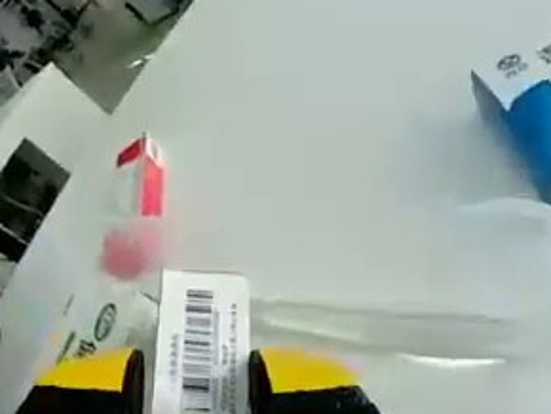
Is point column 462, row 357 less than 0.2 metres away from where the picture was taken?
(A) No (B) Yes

(B) Yes

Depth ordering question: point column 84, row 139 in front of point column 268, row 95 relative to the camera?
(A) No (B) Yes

(A) No

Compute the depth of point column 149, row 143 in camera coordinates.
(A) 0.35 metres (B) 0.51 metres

(A) 0.35 metres

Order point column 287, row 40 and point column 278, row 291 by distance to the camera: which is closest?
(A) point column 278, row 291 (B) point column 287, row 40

(A) point column 278, row 291

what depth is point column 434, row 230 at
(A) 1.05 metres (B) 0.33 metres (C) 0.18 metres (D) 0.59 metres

(C) 0.18 metres

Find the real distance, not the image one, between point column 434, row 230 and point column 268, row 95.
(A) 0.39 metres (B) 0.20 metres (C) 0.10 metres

(B) 0.20 metres

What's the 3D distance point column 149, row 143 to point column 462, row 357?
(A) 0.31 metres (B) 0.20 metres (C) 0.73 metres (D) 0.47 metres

(A) 0.31 metres

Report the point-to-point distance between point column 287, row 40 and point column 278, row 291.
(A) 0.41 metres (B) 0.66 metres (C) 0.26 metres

(C) 0.26 metres

